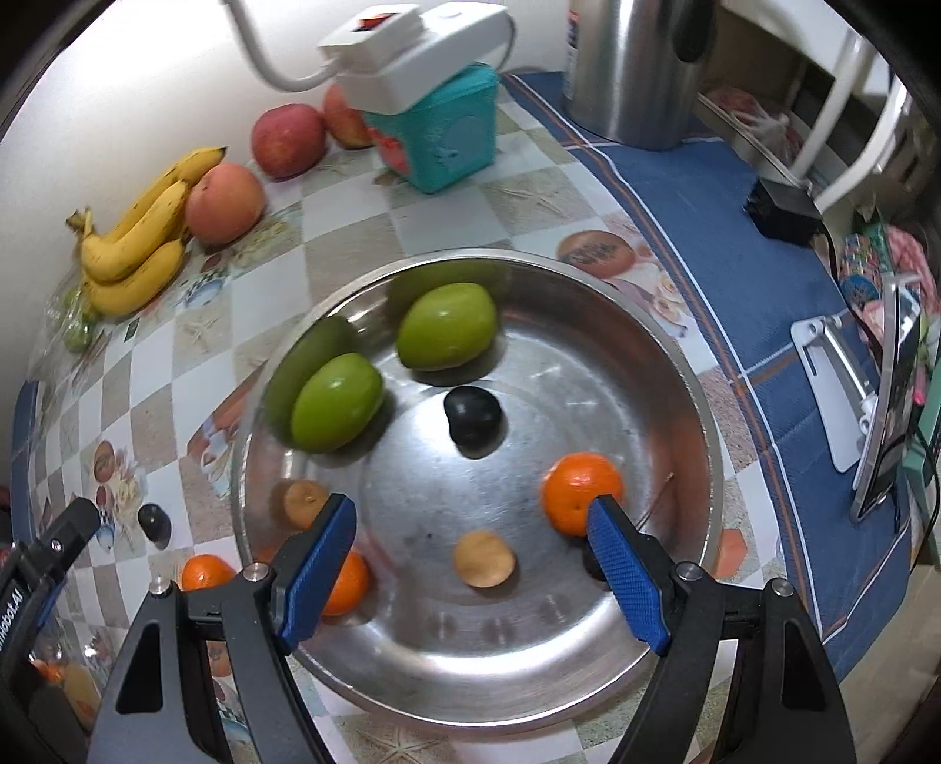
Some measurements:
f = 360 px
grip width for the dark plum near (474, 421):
2.5 centimeters.
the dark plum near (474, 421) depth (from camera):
15.9 centimeters.
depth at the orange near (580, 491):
13.8 centimeters.
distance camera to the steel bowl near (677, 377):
14.6 centimeters.
